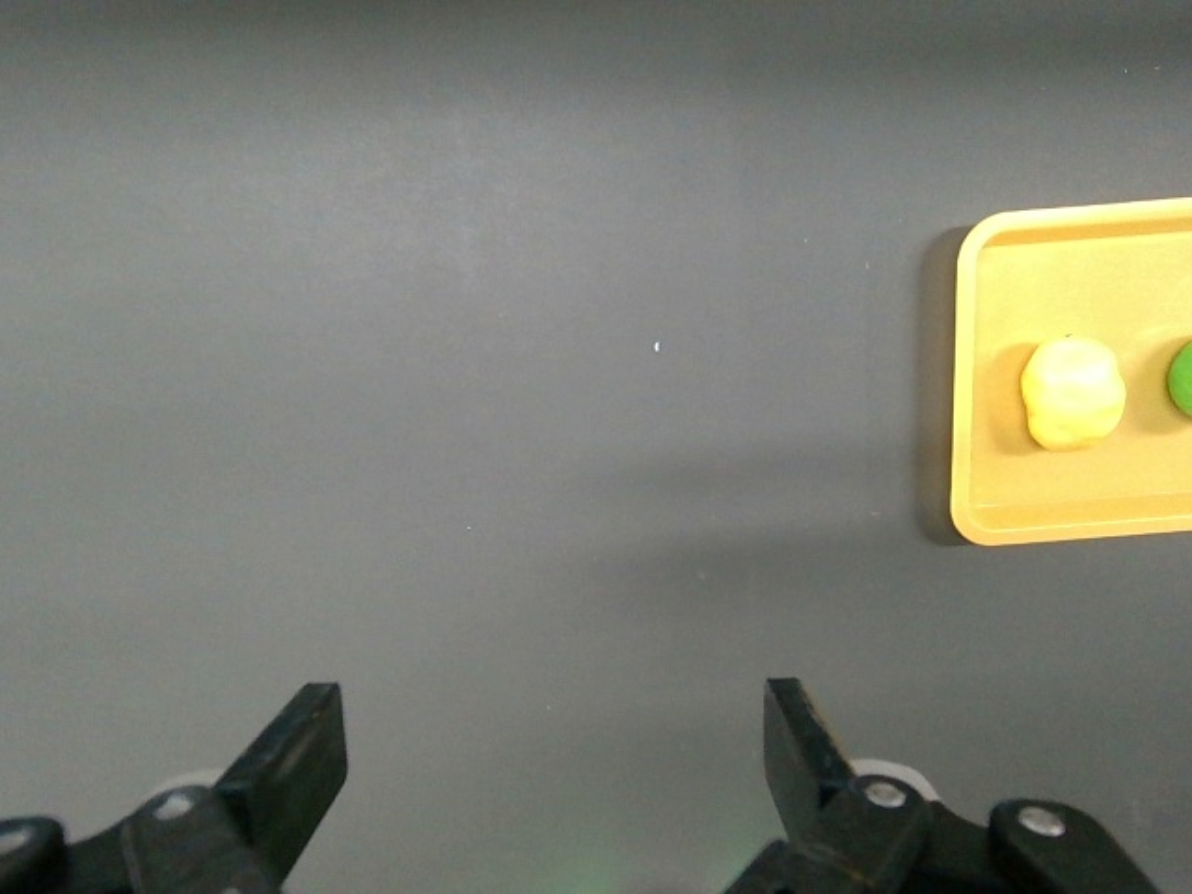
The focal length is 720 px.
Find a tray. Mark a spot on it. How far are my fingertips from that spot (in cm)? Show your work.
Where the fingertips would meet: pixel (556, 727), depth ≈ 16.4 cm
Tray: pixel (1099, 270), depth ≈ 56.8 cm
Ahead = object depth − fingertip depth = 56.8 − 16.4 = 40.4 cm
Right of the fingertips ≈ 40.6 cm
Down from the fingertips ≈ -20.8 cm
Straight-line distance = √(ahead² + right² + down²) = √(40.4² + 40.6² + (-20.8)²) = 60.9 cm
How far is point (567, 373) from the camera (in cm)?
59.0
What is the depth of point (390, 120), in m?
0.547
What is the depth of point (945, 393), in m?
0.594
